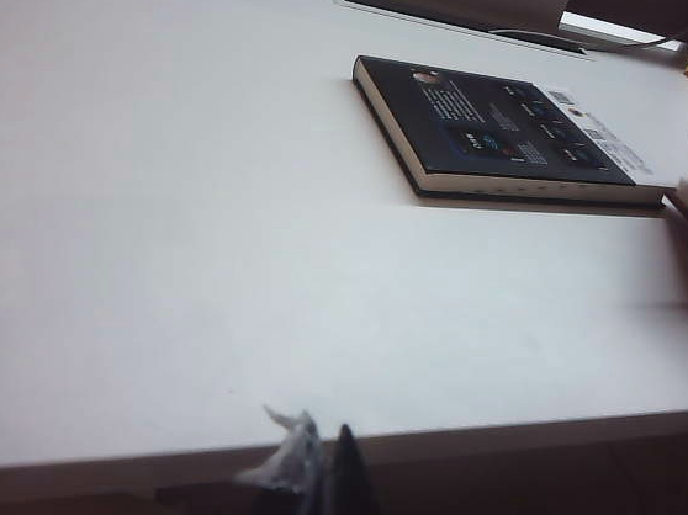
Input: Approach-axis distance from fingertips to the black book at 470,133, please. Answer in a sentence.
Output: Only counting the approach direction, the black book at 470,133 is forward of the fingertip plane by 340 mm.
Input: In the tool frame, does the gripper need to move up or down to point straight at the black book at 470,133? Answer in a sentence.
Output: For pointing at the black book at 470,133, the required vertical shift in gripper coordinates is down.
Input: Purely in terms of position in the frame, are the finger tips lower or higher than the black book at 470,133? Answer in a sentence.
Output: The finger tips are lower in the frame.
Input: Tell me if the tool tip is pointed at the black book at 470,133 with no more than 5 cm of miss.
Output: no
